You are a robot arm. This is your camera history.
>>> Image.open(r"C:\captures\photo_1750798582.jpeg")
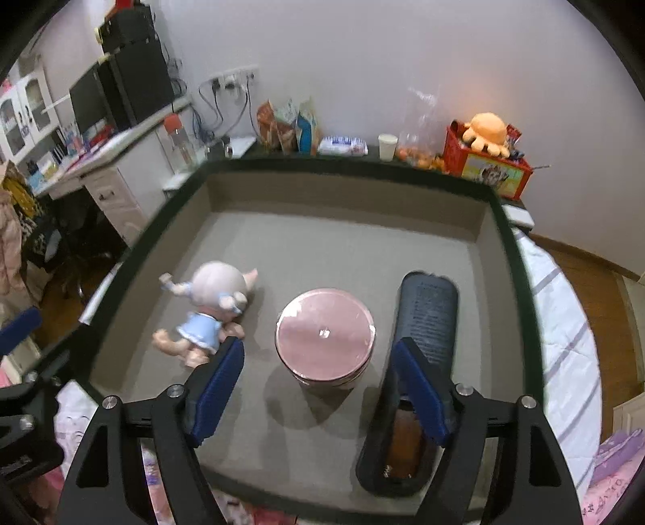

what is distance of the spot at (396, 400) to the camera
roughly 0.115 m
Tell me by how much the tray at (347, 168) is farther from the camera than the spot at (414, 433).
roughly 0.082 m
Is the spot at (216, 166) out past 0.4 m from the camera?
no
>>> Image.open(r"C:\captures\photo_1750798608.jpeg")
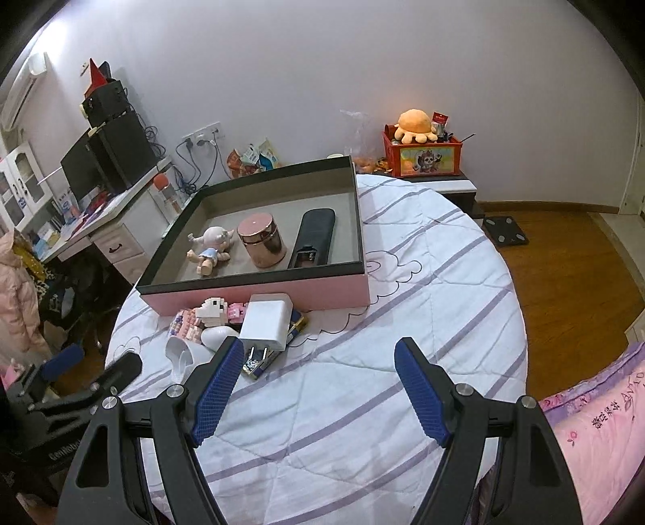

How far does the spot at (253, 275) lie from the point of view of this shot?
roughly 0.212 m
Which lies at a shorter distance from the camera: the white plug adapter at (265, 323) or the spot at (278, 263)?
the white plug adapter at (265, 323)
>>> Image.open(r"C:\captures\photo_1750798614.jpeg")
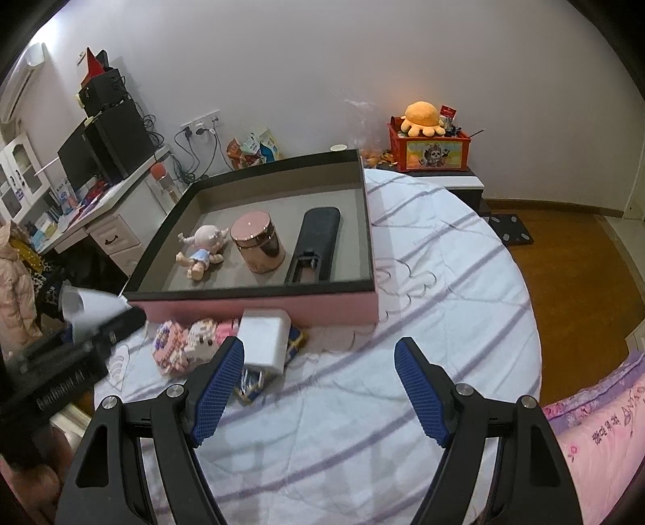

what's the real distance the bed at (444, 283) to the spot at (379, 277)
roughly 0.062 m
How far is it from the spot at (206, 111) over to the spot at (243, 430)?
roughly 1.232 m
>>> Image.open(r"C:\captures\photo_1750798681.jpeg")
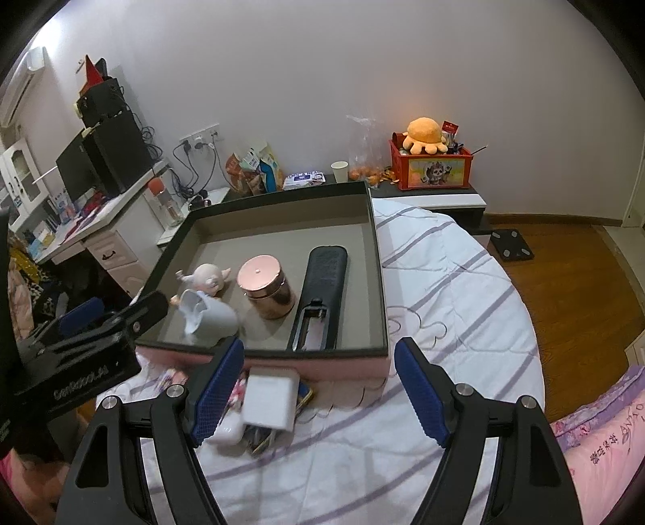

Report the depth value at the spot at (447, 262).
roughly 0.248 m
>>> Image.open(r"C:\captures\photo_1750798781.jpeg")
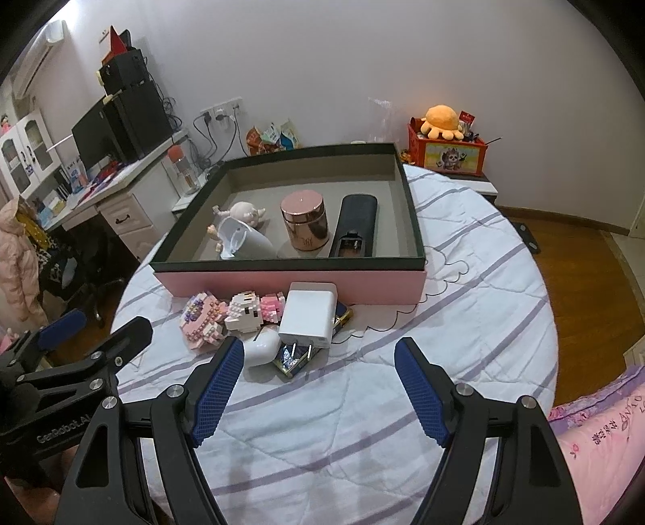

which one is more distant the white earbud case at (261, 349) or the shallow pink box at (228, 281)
the shallow pink box
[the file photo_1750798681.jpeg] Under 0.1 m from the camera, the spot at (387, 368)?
no
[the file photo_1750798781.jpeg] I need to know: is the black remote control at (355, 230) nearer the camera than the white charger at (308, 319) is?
no
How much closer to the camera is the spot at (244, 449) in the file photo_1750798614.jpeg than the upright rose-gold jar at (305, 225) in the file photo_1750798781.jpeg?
0.086 m
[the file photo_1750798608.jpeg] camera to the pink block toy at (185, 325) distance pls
roughly 0.225 m
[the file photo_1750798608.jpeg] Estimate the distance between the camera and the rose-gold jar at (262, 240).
roughly 0.260 m
